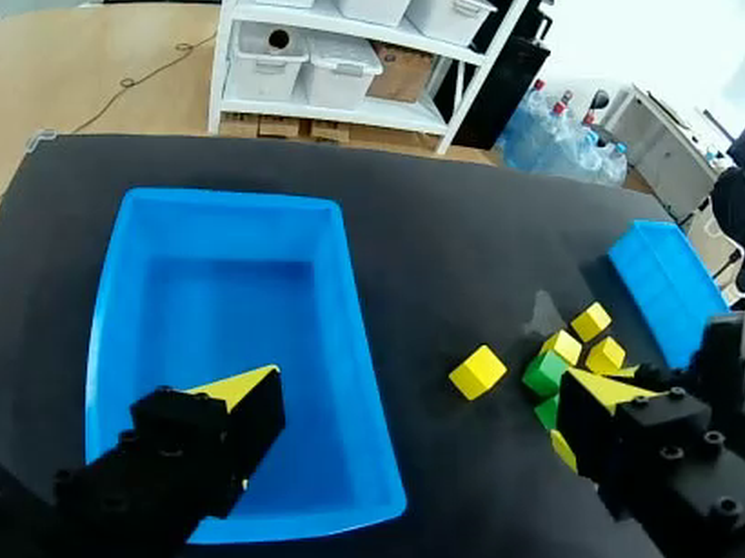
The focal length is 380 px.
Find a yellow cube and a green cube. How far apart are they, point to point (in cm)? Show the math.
Yellow cube: pixel (480, 371), depth ≈ 29.2 cm
Green cube: pixel (544, 371), depth ≈ 31.6 cm
Gap in the image plane ≈ 6.4 cm
Depth gap = 31.6 − 29.2 = 2.4 cm
Total distance = √(gap in the image plane² + depth gap²) = √(6.4² + 2.4²) = 6.8 cm
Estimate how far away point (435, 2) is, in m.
1.285
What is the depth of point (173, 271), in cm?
26.3
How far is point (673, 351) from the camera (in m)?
0.424
